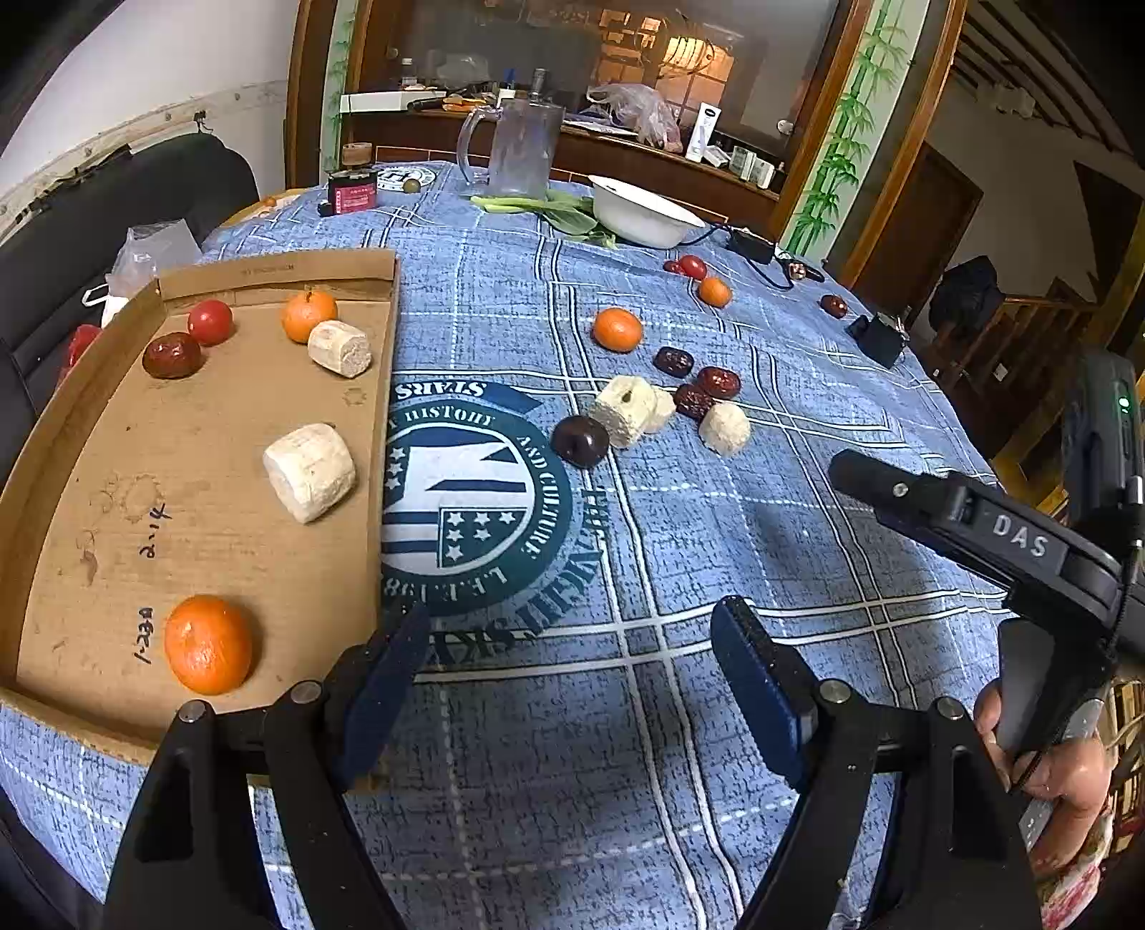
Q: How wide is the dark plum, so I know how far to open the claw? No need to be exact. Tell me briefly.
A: Best guess: 27 mm.
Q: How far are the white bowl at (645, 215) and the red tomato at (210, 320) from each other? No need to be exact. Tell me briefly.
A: roughly 427 mm
